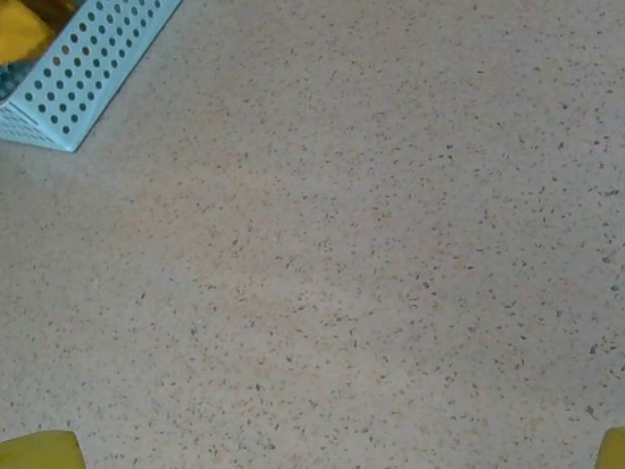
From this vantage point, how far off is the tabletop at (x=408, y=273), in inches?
Its depth is about 12.7 in.
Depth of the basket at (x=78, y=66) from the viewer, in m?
0.527 m from the camera.
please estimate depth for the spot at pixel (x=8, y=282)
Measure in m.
0.485 m, roughly.
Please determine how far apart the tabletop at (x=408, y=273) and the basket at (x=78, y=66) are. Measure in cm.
Around 40.3 cm.
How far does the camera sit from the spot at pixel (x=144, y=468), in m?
It's about 0.327 m away.
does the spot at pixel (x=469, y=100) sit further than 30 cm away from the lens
yes
